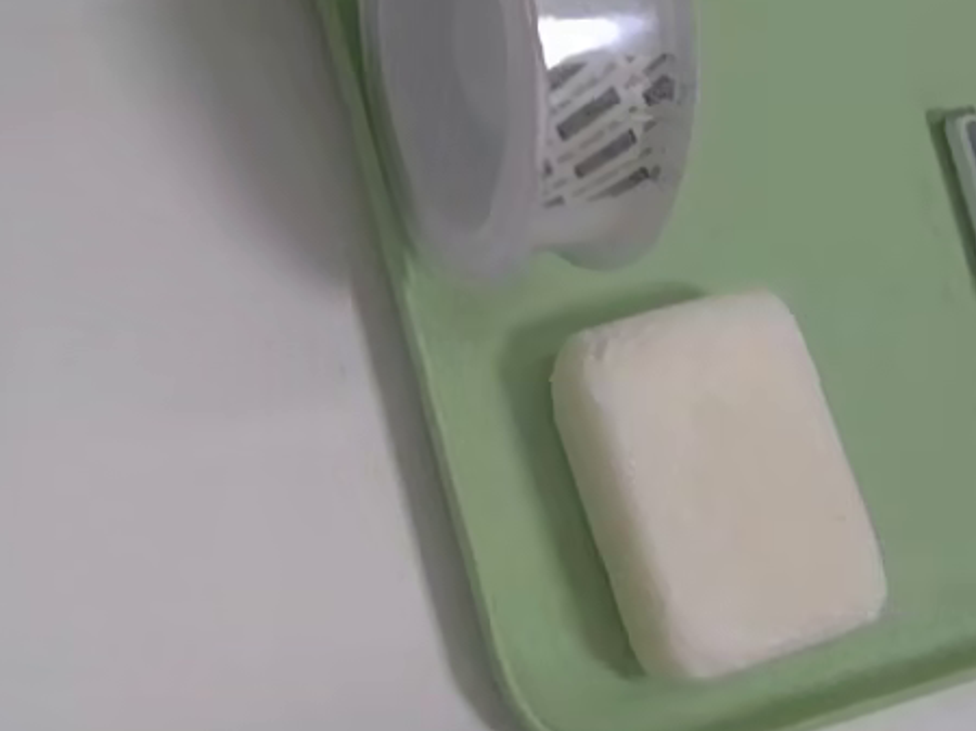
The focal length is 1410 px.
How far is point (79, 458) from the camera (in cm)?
32.5
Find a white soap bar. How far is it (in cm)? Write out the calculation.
Pixel: (723, 499)
Opposite edges: (659, 310), (775, 656)
Size in pixels = √((775 - 659)² + (656 - 310)²) = 365 px
True size ≈ 8.3 cm
Distance from the camera = focal length × true size / size in pixels = 1410 × 8.3 / 365 = 32.1 cm
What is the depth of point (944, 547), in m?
0.362
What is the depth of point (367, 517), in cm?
33.6
